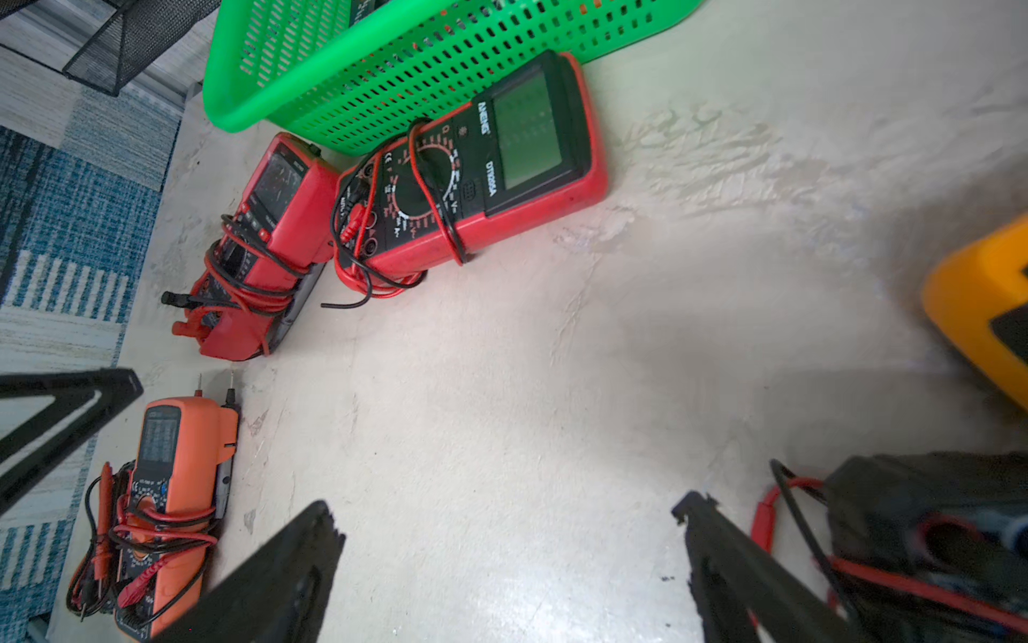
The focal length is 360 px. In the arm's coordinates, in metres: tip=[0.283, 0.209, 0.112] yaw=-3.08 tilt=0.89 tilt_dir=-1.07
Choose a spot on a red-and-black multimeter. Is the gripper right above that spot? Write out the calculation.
Red-and-black multimeter: at (474, 173)
Where the gripper would land: (601, 489)
Error right in the image ≈ -0.052 m
Error up in the image ≈ 0.161 m
Image right, in the arm's axes = (cos(yaw), sin(yaw)) = (cos(-3.08), sin(-3.08)) = (-0.998, -0.062)
Image up, in the arm's axes = (-sin(yaw), cos(yaw)) = (0.062, -0.998)
Move = error right * image right + error up * image up = -0.052 * (-0.998, -0.062) + 0.161 * (0.062, -0.998) = (0.062, -0.157) m
Goal = tip + move = (0.283, 0.209) + (0.062, -0.157) = (0.345, 0.052) m
Distance to move = sqrt(0.062^2 + (-0.157)^2) = 0.169 m
Lined up (within 0.02 m)? 0.169 >= 0.02, so no
